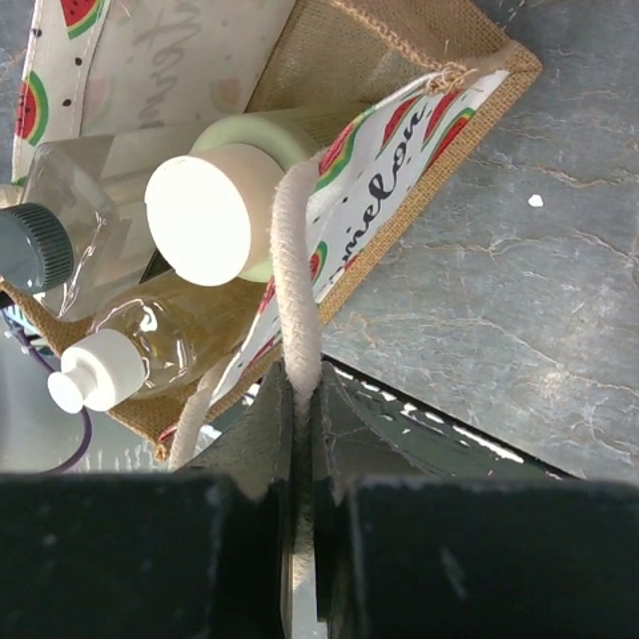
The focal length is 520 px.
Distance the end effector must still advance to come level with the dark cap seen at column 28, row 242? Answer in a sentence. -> The approach-axis offset between the TCP and the dark cap seen at column 28, row 242 is 0.065m.
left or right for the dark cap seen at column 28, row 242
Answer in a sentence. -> In the photo, the dark cap seen at column 28, row 242 is found to the left of the gripper.
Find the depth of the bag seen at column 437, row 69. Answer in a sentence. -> The z-distance from the camera to the bag seen at column 437, row 69 is 0.137m.
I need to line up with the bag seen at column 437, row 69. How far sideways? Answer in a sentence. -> The arm's lateral step to align the jaws with the bag seen at column 437, row 69 is 0.035m right.
